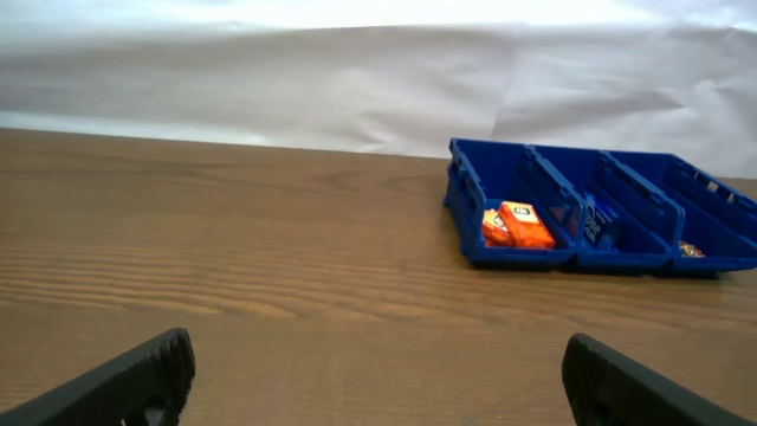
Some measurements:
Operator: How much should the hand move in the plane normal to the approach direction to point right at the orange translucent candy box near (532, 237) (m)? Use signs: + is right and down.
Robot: [0.143, 0.115]
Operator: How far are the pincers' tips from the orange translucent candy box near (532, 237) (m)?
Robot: 0.323
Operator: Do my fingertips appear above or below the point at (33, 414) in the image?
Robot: above
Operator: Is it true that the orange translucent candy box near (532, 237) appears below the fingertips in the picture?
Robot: no
